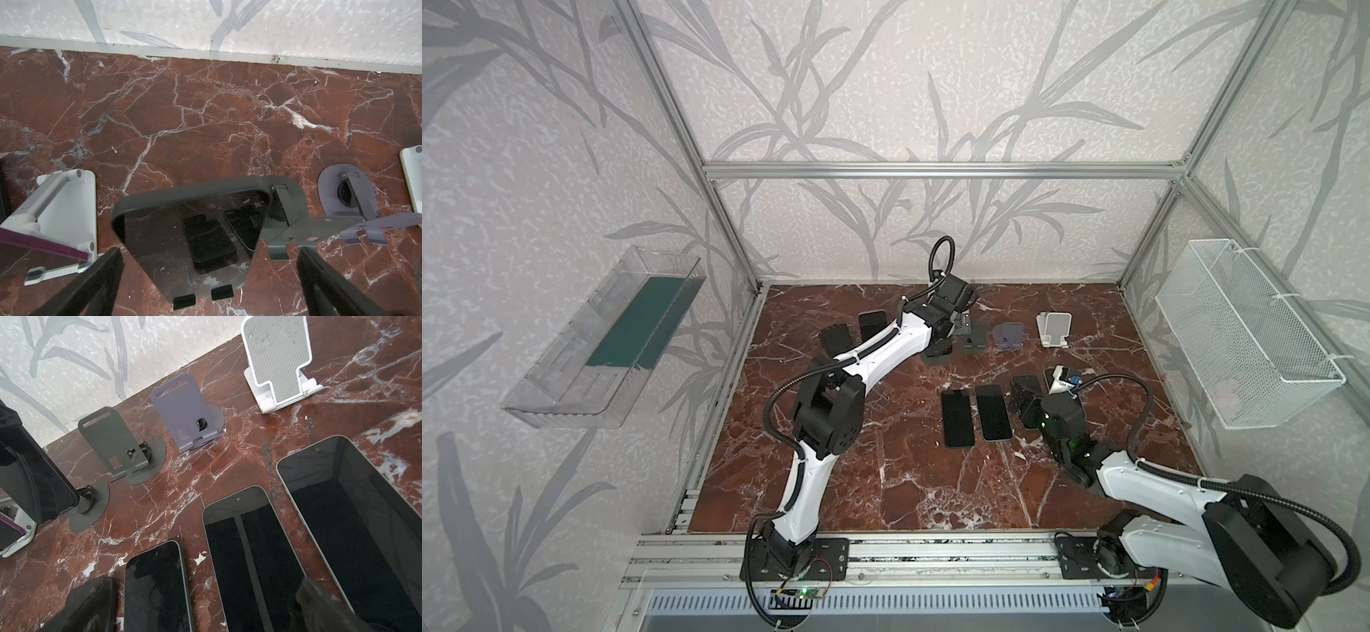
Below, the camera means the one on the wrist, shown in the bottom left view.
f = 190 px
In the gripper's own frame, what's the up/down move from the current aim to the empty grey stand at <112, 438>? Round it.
0.02 m up
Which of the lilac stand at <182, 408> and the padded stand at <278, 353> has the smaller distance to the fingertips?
the lilac stand
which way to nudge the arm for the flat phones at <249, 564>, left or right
right
